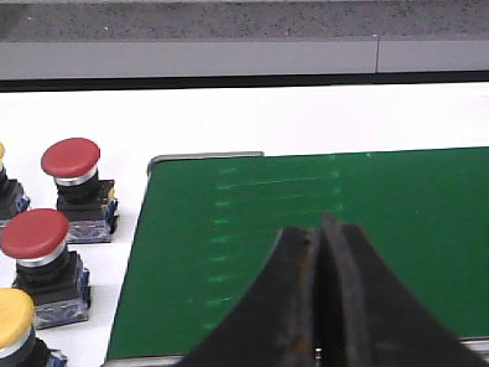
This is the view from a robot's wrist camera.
Input: Can you tell whether the red button at [34, 233] is broader than 6.6cm? True or false?
Output: false
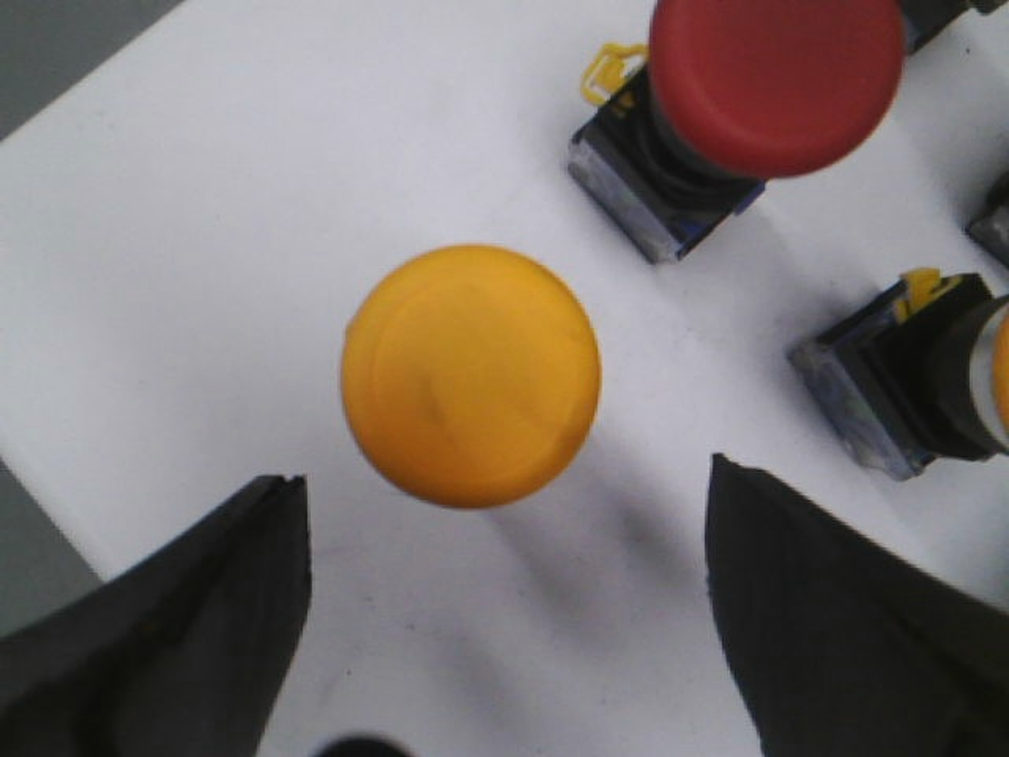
Input: Can you tell whether the yellow button at [470, 355] is broader than 2cm? True or false?
Output: true
